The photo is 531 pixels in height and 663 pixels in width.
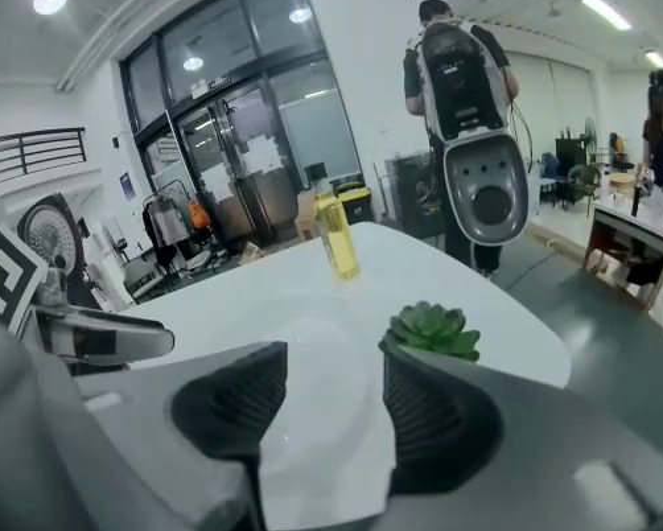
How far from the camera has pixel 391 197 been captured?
210.8 centimetres

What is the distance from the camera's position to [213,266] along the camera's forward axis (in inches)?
114.53

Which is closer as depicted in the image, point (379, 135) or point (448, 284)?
point (448, 284)

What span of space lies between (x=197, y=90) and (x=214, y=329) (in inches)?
138.04

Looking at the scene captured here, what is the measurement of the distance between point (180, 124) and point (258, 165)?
1.512 metres

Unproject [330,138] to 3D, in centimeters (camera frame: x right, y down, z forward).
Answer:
(-1.4, -175.8, 244.5)

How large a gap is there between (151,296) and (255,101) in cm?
339.8

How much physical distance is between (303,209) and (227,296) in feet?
6.752

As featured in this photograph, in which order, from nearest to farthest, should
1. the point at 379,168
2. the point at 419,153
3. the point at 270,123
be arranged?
1. the point at 419,153
2. the point at 379,168
3. the point at 270,123

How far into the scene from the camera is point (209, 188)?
9.061 feet

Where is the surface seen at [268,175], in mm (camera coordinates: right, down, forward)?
(-927, -1315, 2681)

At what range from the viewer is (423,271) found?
1.015ft

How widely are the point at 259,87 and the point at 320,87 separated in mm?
850

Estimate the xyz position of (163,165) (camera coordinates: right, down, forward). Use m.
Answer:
(-2.882, -1.636, 2.562)

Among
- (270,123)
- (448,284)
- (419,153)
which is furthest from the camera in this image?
(270,123)

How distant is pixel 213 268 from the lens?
290.8 cm

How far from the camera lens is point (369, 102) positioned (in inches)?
76.90

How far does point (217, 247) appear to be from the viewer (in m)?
3.226

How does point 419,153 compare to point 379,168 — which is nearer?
point 419,153

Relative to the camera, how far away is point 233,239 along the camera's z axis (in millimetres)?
3189

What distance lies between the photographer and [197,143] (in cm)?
240.0

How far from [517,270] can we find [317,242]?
1.533 metres

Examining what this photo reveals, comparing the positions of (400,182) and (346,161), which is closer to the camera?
(400,182)
